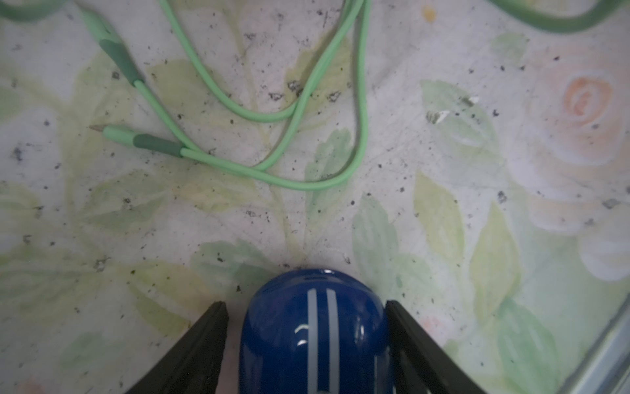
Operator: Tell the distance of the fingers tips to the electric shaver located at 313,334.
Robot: About 2.2 cm.
